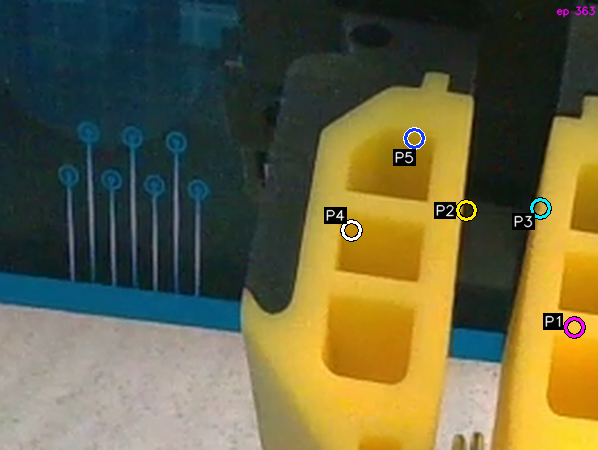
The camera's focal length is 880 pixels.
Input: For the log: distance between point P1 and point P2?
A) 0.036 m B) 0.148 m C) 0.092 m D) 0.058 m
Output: D
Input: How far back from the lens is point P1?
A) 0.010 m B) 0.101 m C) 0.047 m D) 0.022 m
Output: B
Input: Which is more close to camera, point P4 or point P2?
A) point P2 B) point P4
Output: B
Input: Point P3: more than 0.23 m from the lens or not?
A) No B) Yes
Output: A
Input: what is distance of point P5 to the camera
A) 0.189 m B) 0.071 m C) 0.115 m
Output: C
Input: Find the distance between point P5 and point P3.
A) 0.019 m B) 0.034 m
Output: A
